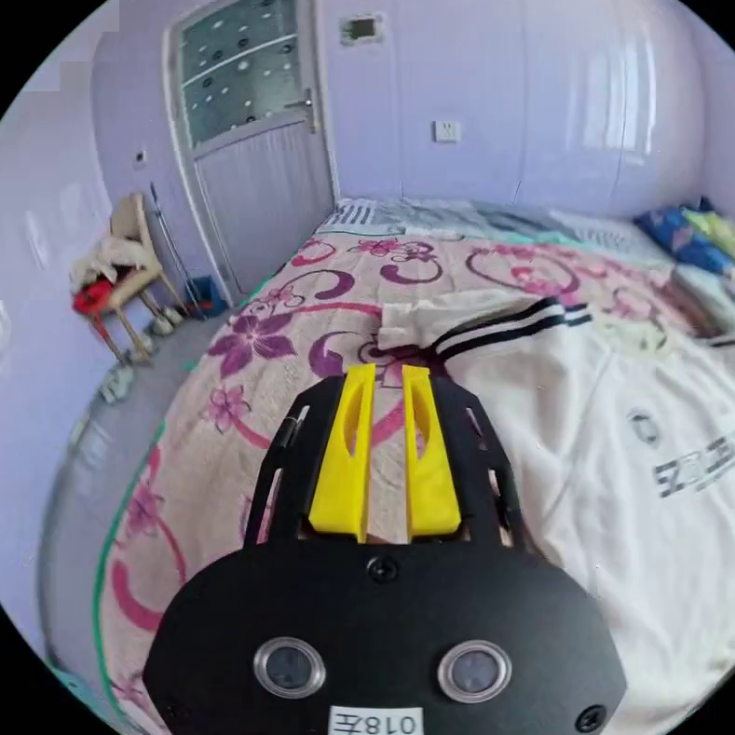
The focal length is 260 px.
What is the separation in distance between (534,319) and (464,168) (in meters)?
1.380

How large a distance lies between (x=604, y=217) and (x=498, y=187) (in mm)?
787

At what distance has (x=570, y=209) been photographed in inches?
45.10

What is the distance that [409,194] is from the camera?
1347 mm

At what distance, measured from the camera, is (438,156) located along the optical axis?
1.155m

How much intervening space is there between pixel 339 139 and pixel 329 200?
39.9 cm

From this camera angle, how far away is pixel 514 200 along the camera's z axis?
122.7 centimetres

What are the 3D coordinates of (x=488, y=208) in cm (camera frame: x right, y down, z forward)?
(71.2, -96.7, 130.1)

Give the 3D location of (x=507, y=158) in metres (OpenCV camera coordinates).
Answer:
(0.761, -1.190, 1.062)

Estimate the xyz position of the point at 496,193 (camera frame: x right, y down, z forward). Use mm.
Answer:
(738, -1036, 1226)

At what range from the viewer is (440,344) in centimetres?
41.4

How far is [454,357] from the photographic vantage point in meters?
0.391

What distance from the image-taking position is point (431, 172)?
1.230m

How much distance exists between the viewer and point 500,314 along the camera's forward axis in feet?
1.233

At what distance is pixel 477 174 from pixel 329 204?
92.4 cm

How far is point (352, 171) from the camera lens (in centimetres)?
130.2
